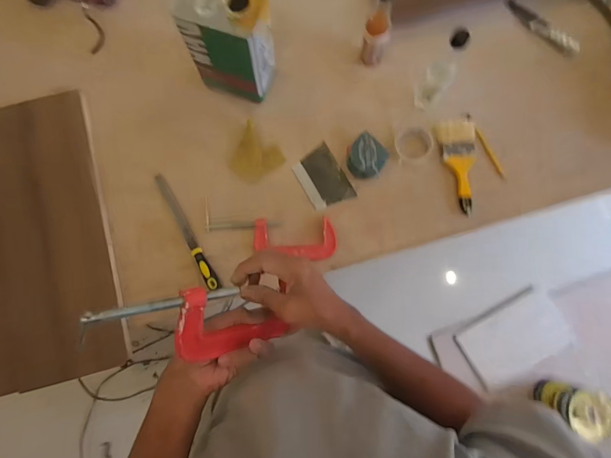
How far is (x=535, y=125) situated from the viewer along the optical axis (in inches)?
29.98

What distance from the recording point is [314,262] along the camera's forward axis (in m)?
0.741

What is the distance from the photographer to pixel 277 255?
407 mm

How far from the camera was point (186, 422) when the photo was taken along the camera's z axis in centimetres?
40.6

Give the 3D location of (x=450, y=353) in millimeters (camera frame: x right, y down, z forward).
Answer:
(595, 509, 1400)

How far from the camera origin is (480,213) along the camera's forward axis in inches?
29.23

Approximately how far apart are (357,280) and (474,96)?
38.92 inches

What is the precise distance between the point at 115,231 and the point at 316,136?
0.499m

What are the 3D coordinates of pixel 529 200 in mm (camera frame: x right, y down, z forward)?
(491, -63, 748)

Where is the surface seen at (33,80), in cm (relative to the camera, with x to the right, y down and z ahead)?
(-74.4, -40.7, 93.8)

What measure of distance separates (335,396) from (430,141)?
611 mm

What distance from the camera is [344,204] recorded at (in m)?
0.764

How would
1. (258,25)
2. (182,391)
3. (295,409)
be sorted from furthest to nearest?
1. (258,25)
2. (182,391)
3. (295,409)

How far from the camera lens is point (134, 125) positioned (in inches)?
30.24

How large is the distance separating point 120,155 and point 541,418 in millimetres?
857

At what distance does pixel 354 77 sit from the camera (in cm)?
83.9

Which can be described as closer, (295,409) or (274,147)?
(295,409)

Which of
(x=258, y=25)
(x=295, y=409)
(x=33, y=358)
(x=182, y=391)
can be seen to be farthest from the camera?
(x=33, y=358)

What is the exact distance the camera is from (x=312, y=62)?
85.1 cm

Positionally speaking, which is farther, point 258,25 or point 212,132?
point 212,132

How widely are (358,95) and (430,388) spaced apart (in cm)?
65.6

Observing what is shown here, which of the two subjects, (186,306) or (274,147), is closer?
(186,306)

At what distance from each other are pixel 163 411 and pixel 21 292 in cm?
53.6
